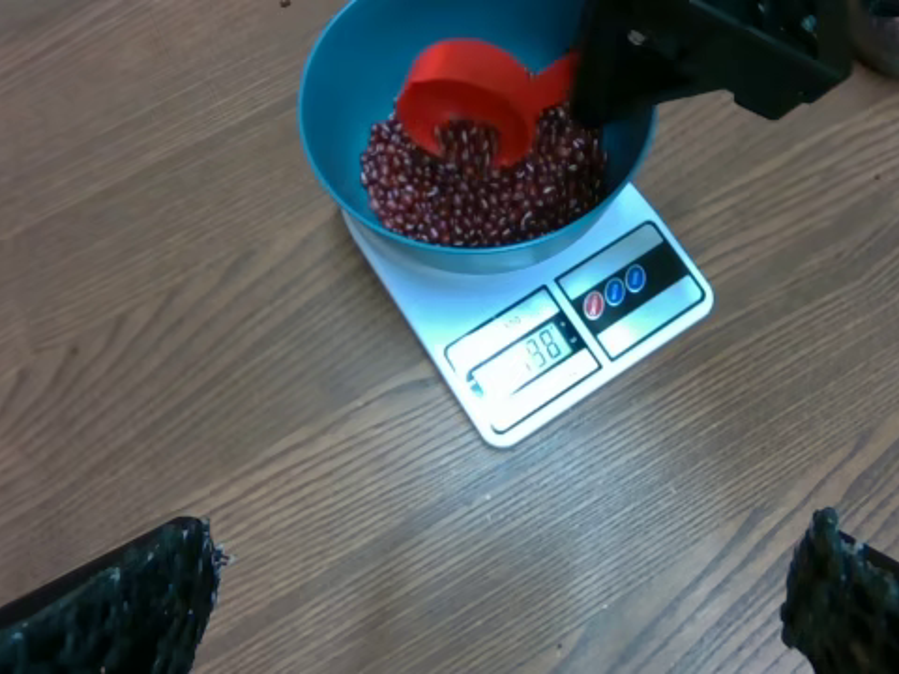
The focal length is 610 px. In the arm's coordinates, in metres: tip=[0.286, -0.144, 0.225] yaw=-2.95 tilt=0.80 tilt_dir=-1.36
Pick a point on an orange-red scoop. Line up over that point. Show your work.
Orange-red scoop: at (469, 83)
Spot straight below the gripper: (515, 555)
Gap right in the picture: about -0.021 m
Gap up in the picture: about 0.187 m
Picture right, in the arm's axes = (cos(yaw), sin(yaw)) = (cos(-2.95), sin(-2.95)) = (-0.982, -0.190)
Picture up, in the arm's axes = (-sin(yaw), cos(yaw)) = (0.190, -0.982)
Move = gap right * picture right + gap up * picture up = -0.021 * (-0.982, -0.190) + 0.187 * (0.190, -0.982) = (0.056, -0.180) m
Target = tip + move = (0.286, -0.144) + (0.056, -0.180) = (0.342, -0.324) m
Distance to move = sqrt(0.056^2 + (-0.180)^2) = 0.189 m
Lined up before moving (within 0.02 m)? 0.189 >= 0.02, so no
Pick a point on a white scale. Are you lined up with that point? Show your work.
White scale: at (536, 330)
Spot straight below the gripper: (515, 555)
Gap right in the picture: about 0.010 m
Gap up in the picture: about 0.116 m
Picture right, in the arm's axes = (cos(yaw), sin(yaw)) = (cos(-2.95), sin(-2.95)) = (-0.982, -0.190)
Picture up, in the arm's axes = (-sin(yaw), cos(yaw)) = (0.190, -0.982)
Move = gap right * picture right + gap up * picture up = 0.010 * (-0.982, -0.190) + 0.116 * (0.190, -0.982) = (0.012, -0.116) m
Target = tip + move = (0.286, -0.144) + (0.012, -0.116) = (0.298, -0.260) m
Distance to move = sqrt(0.012^2 + (-0.116)^2) = 0.117 m
Lined up (within 0.02 m)? 0.117 >= 0.02, so no
